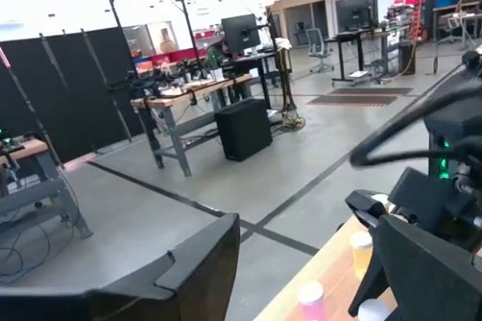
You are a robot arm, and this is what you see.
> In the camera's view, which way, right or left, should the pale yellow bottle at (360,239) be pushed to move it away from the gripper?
Right
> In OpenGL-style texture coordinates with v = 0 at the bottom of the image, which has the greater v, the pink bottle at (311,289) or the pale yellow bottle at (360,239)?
The pale yellow bottle
